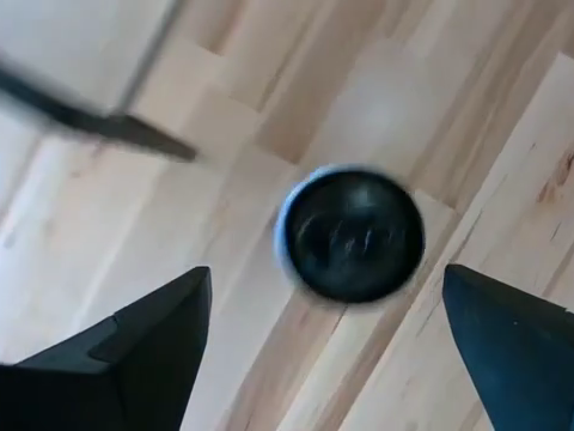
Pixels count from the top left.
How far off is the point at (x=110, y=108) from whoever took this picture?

29.2 centimeters.

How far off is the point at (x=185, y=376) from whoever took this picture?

8.9 centimeters.

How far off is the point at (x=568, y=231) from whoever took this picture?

30.0 centimeters.

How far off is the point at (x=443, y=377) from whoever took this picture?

30.9 centimeters.

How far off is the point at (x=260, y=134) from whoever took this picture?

29.4 centimeters.

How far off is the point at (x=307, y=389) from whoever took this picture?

30.9 centimeters.

